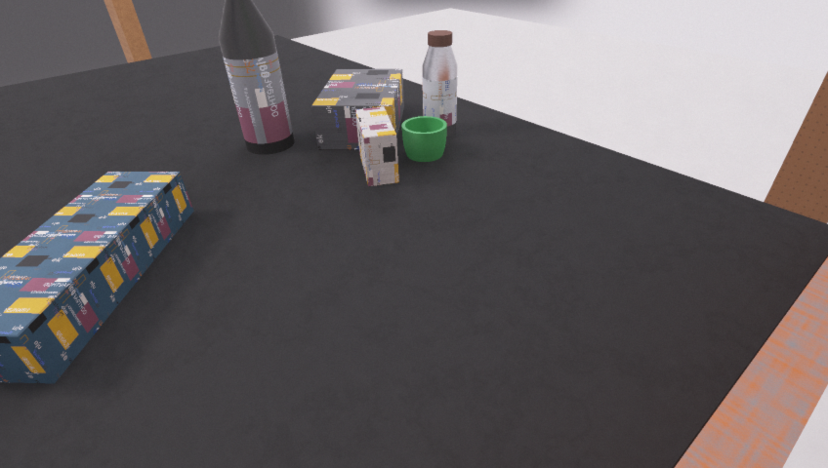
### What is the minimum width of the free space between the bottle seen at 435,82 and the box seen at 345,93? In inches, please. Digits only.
1.3

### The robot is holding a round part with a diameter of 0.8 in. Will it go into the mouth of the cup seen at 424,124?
Yes.

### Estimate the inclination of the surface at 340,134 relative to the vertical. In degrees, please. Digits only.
0

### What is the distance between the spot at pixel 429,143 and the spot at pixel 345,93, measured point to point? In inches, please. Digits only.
5.5

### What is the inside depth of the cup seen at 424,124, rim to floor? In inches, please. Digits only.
1.4

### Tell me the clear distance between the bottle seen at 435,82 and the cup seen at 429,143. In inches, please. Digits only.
0.9

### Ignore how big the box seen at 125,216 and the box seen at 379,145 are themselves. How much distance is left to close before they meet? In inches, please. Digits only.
7.2

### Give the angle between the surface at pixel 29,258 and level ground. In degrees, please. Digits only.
0

